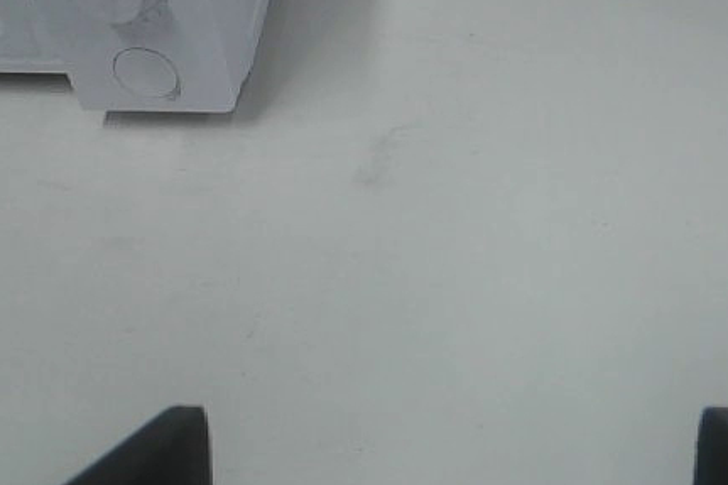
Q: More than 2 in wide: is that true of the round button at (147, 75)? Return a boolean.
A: false
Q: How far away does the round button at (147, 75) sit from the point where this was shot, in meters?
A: 0.494 m
